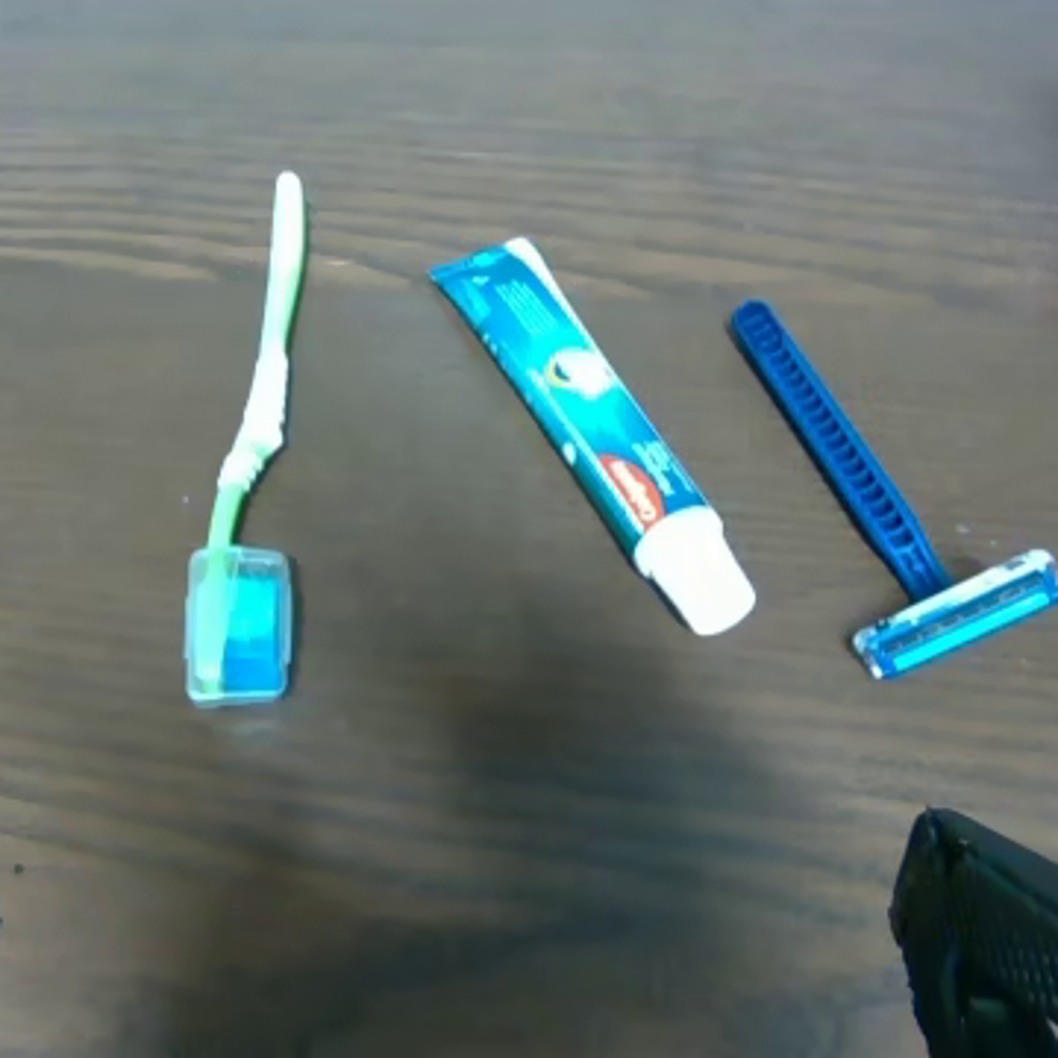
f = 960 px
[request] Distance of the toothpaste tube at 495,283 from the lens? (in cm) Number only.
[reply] 27.2
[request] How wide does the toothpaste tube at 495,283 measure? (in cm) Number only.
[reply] 2.3
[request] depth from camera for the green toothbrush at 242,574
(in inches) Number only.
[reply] 8.5
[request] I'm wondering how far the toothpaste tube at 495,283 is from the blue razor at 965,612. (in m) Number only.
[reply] 0.147
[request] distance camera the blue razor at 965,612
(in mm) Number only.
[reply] 214
